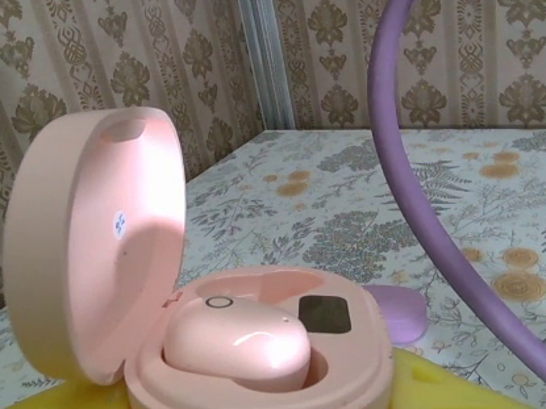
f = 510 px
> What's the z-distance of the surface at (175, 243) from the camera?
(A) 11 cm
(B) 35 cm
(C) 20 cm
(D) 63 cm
A
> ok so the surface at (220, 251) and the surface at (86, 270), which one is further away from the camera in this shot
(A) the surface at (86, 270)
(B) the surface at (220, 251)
B
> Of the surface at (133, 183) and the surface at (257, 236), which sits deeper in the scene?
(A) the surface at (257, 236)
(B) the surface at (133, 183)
A
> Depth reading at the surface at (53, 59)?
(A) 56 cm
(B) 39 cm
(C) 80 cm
A
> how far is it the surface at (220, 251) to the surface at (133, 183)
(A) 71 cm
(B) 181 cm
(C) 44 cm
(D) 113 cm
C
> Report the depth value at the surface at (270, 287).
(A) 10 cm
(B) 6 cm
A
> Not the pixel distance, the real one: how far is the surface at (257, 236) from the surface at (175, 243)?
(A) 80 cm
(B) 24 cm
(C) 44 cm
C
